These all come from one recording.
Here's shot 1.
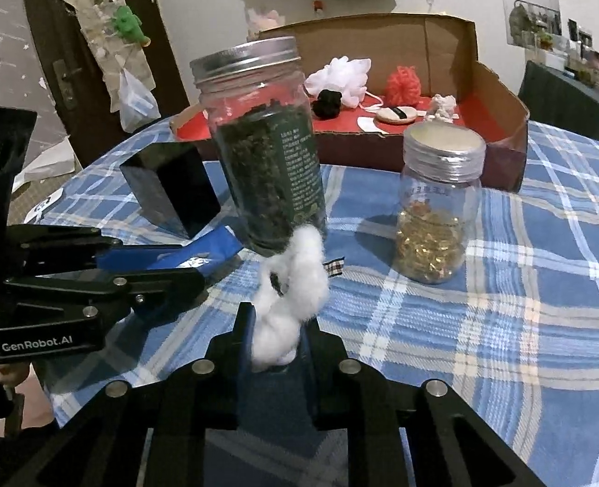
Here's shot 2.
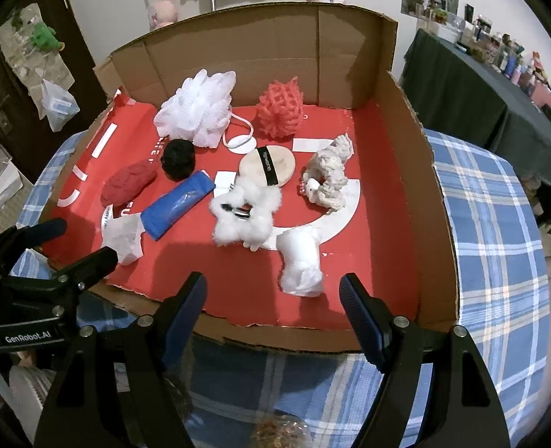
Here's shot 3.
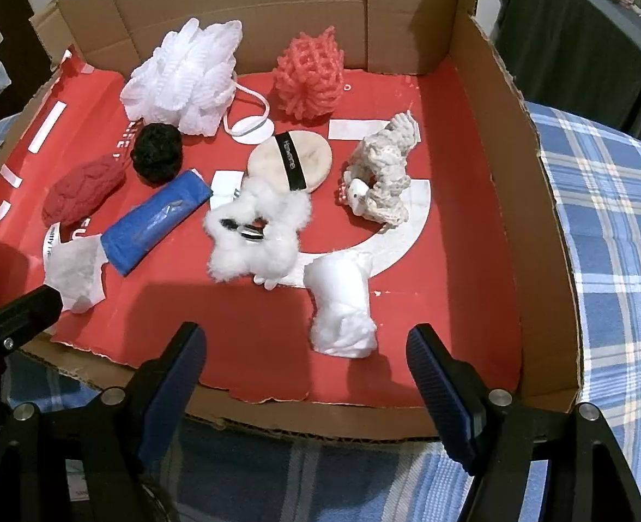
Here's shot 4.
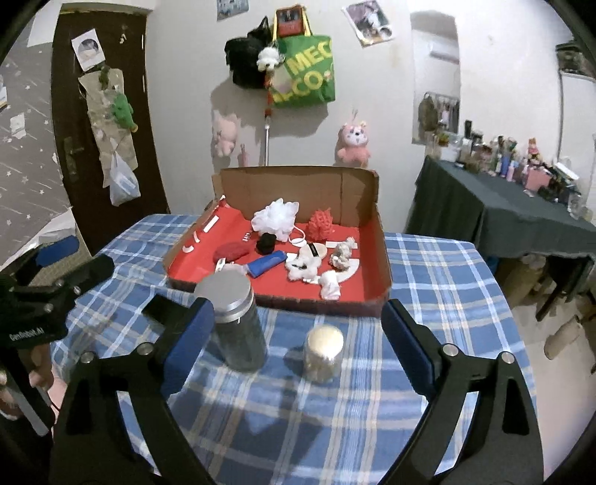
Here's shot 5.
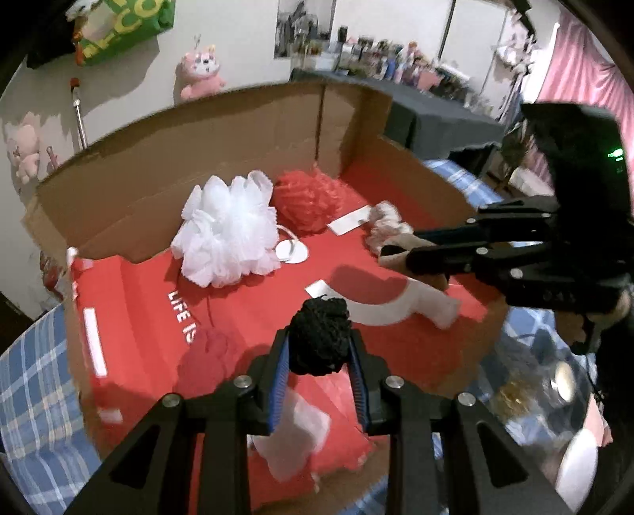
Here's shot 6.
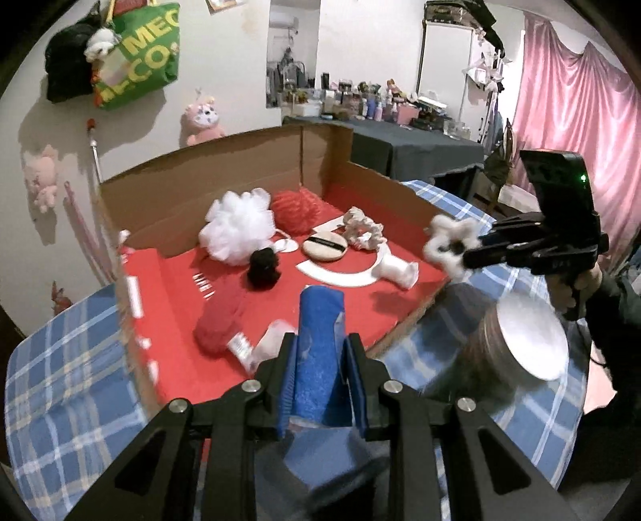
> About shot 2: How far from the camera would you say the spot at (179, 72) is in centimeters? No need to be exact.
22 cm
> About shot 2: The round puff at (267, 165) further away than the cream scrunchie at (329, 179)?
yes
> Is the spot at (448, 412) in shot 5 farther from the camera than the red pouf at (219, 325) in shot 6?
no
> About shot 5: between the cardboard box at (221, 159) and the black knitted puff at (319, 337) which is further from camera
the cardboard box
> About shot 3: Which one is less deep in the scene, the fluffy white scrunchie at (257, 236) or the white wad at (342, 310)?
the white wad
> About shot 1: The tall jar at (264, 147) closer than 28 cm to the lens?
yes
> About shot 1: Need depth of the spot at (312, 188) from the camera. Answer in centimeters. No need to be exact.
16 cm
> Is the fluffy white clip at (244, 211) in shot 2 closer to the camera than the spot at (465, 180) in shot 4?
yes
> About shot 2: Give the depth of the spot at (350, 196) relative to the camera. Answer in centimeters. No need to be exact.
19 cm
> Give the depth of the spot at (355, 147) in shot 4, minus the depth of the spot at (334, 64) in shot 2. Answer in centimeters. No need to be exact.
92 cm
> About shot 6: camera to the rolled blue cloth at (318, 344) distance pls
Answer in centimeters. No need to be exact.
11 cm
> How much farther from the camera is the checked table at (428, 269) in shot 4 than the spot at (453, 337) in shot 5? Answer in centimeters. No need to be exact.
19 cm
